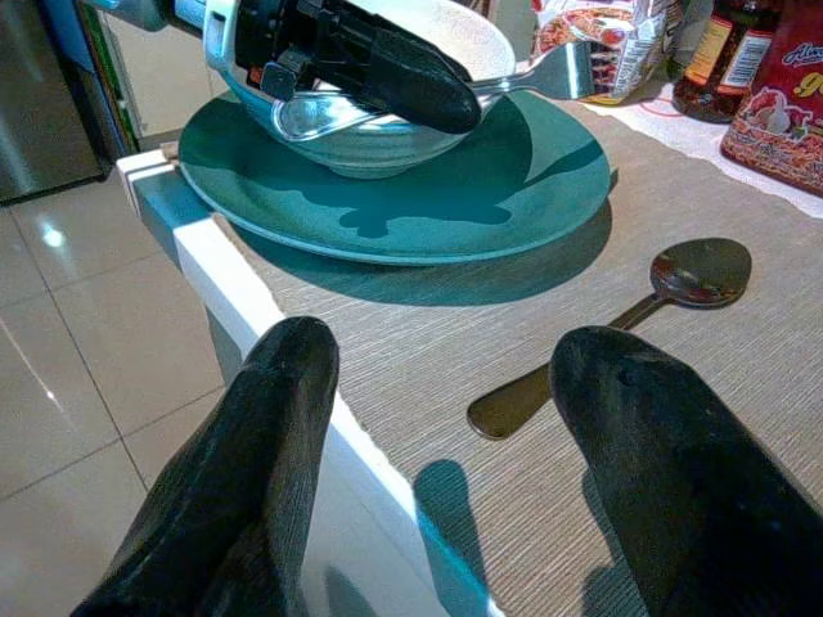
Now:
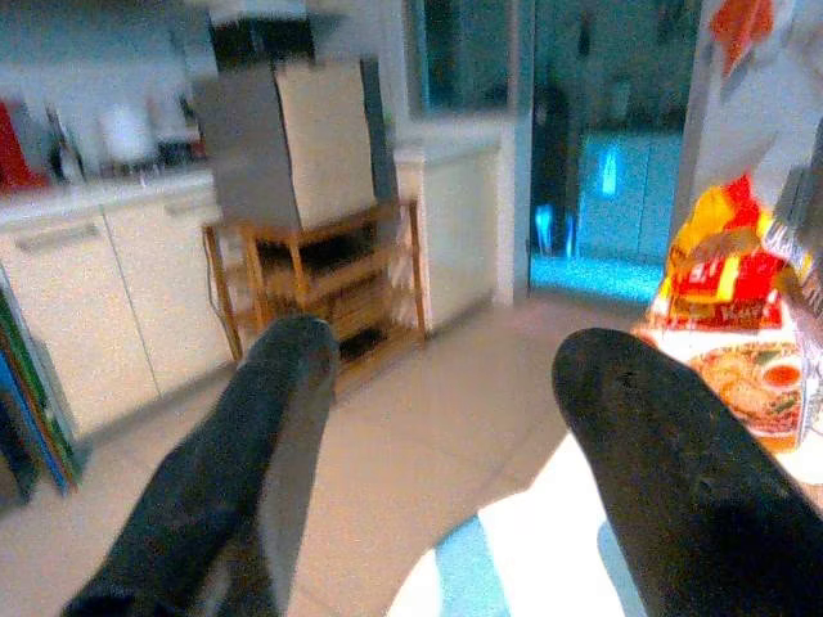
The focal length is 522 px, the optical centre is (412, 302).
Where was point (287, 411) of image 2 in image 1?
on the gripper
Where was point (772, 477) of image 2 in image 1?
on the gripper
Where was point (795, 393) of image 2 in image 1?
[618, 50]
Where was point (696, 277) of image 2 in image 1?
out of view
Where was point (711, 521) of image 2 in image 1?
on the gripper
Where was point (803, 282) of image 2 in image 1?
out of view
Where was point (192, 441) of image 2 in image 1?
on the gripper
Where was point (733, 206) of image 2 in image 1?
out of view
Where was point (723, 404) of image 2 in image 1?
on the gripper
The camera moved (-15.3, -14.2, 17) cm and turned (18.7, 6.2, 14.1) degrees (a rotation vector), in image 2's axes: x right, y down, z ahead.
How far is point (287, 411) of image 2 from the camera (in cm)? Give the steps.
Same point in image 1: it moves with the camera, so can't triangulate
Estimated depth ≈ 7.1 cm
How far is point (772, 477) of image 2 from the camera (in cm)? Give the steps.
Same point in image 1: it moves with the camera, so can't triangulate
Estimated depth ≈ 5.9 cm
